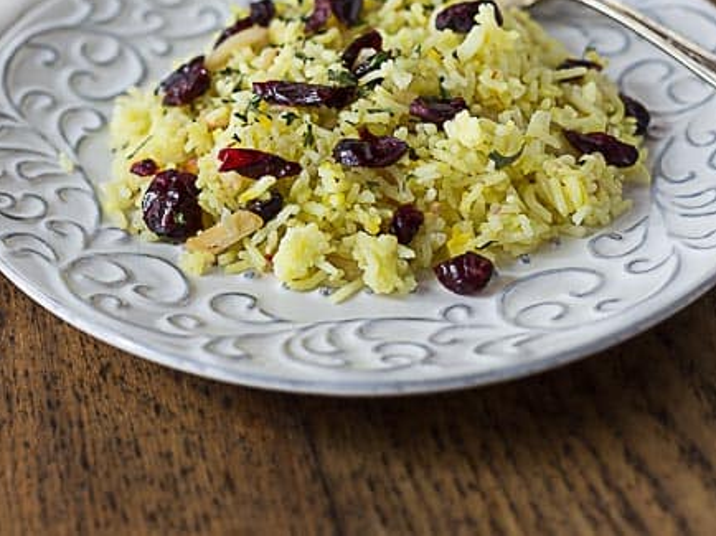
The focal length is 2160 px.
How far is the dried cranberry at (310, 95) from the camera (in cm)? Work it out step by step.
Opposite edges: (252, 90), (354, 97)
Physical size ≈ 2.4 cm
Size in pixels = √((354 − 252)² + (97 − 90)²) = 102 px
Depth = focal length × physical size ÷ size in pixels = 2160 × 2.4 ÷ 102 = 50.8 cm
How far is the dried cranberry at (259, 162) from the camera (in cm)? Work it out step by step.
Opposite edges: (218, 154), (299, 173)
Physical size ≈ 2.0 cm
Size in pixels = √((299 − 218)² + (173 − 154)²) = 83 px
Depth = focal length × physical size ÷ size in pixels = 2160 × 2.0 ÷ 83 = 52.0 cm
